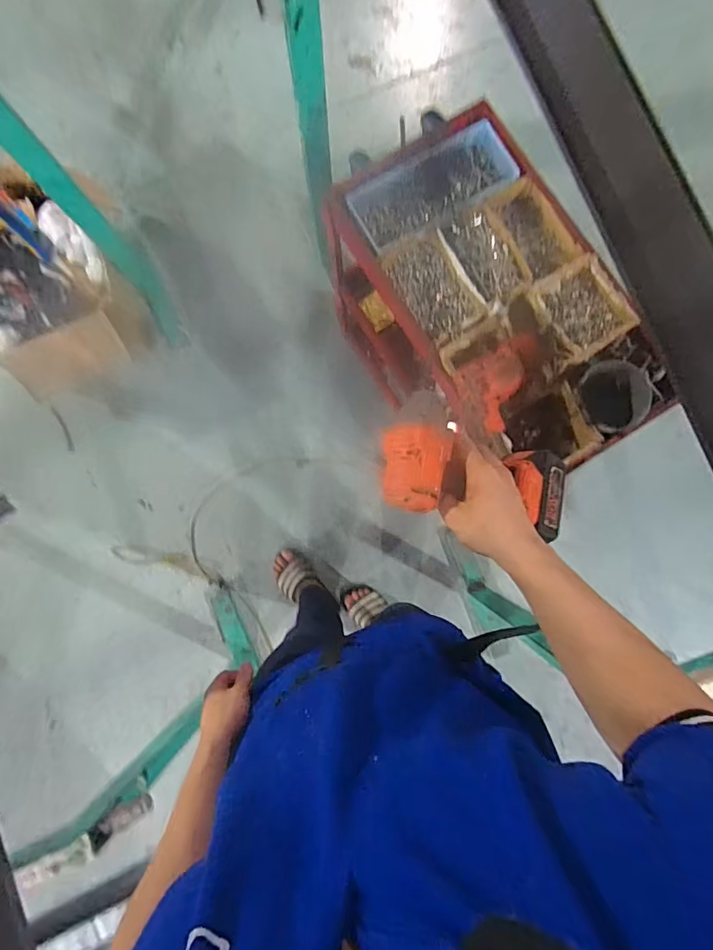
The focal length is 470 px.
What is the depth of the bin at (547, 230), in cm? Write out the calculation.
Opposite edges: (509, 186), (564, 265)
Real size ≈ 17.9 cm
Size in pixels = √((564 - 509)² + (265 - 186)²) = 96 px
Depth = focal length · real size / size in pixels = 470 · 17.9 / 96 = 87.6 cm
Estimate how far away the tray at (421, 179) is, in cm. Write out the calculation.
Opposite edges: (359, 224), (505, 147)
Real size ≈ 30.8 cm
Size in pixels = √((505 - 359)² + (224 - 147)²) = 165 px
Depth = focal length · real size / size in pixels = 470 · 30.8 / 165 = 87.7 cm
